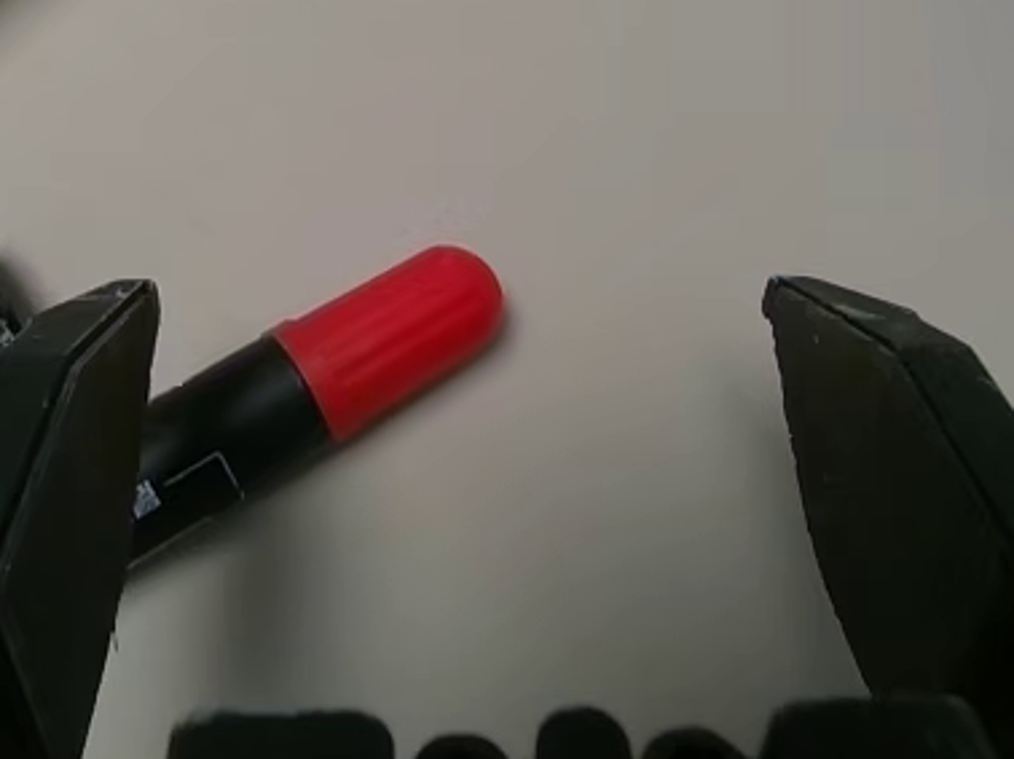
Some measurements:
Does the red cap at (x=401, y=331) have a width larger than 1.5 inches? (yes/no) no
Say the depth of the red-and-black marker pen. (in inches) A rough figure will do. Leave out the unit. 6
